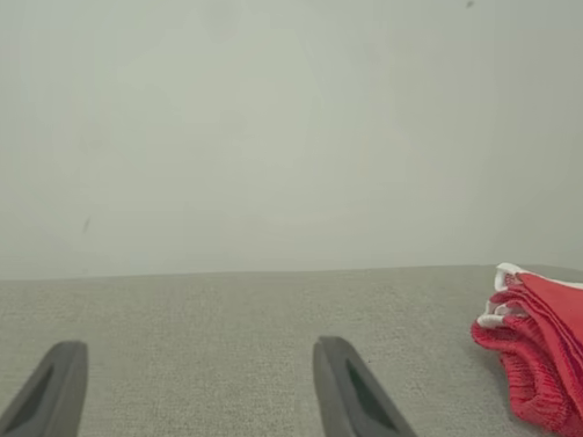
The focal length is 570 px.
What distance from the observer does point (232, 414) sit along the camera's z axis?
282mm

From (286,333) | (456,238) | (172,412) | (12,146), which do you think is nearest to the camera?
(172,412)

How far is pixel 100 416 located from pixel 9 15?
435mm

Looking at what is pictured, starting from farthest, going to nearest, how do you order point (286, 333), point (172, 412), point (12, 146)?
point (12, 146)
point (286, 333)
point (172, 412)

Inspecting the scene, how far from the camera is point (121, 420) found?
0.272 meters

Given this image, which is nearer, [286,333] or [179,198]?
[286,333]

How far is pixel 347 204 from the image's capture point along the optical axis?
64.3 cm

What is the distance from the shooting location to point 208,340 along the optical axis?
1.168 ft

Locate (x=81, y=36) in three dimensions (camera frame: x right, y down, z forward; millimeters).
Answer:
(-200, -171, 564)

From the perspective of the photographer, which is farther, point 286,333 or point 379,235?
point 379,235

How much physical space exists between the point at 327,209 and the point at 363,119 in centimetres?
9.5

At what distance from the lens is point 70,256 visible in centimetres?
62.2

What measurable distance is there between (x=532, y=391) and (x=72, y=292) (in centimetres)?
32.5

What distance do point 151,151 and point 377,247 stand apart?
268 millimetres

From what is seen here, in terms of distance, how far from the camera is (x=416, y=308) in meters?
0.418

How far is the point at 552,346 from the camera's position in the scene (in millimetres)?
296

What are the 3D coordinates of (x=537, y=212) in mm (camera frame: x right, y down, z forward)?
(266, -3, 673)

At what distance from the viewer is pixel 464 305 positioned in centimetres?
42.7

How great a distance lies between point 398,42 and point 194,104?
204mm

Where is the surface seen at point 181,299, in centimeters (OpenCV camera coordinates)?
(-8.3, 5.9, 42.0)

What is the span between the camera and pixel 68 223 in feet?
2.005

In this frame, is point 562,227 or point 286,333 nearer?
point 286,333

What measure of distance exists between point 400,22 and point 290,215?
0.207 metres
